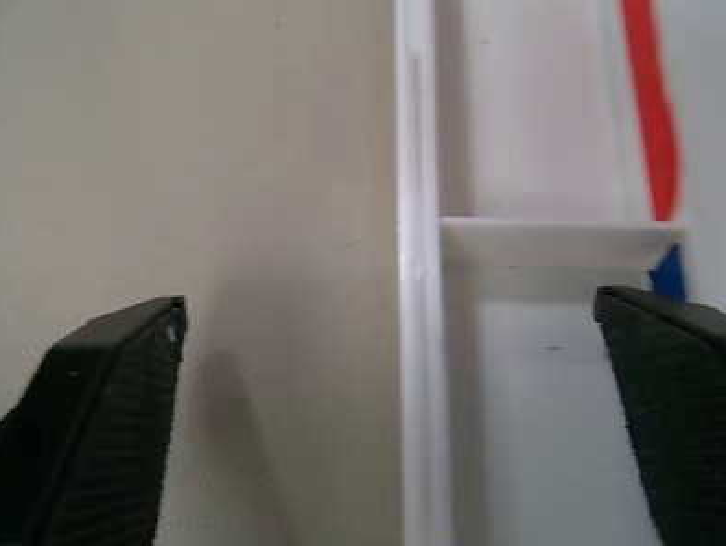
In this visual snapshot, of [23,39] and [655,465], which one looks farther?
[23,39]

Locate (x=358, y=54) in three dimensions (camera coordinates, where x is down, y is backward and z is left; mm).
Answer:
(-40, -130, 1)

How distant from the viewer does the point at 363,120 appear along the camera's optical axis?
125 mm

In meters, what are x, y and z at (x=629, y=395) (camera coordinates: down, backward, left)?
(0.015, -0.091, -0.033)

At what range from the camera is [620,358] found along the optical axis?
9.3 cm

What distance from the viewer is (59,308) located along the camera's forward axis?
0.112m

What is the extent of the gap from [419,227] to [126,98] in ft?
0.194

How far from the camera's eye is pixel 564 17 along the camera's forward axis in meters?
0.131

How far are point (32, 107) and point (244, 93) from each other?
0.123 ft

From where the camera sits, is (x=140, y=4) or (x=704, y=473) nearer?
(x=704, y=473)

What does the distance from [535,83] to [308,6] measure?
0.145 feet

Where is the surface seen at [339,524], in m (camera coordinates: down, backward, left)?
(0.035, -0.101, 0.003)

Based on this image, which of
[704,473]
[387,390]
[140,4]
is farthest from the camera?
[140,4]

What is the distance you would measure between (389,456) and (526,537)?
0.021 meters

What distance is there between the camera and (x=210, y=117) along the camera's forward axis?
0.124m

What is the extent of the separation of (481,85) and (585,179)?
0.082 feet

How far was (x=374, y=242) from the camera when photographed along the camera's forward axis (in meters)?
0.117

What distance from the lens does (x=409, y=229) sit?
0.343 feet

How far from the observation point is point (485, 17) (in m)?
0.133

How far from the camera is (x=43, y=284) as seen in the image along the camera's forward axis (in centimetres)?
11.3

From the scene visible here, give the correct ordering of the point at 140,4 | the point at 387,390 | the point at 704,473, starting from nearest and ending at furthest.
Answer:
1. the point at 704,473
2. the point at 387,390
3. the point at 140,4

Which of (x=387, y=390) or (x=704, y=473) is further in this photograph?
(x=387, y=390)

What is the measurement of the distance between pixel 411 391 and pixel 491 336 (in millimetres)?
20
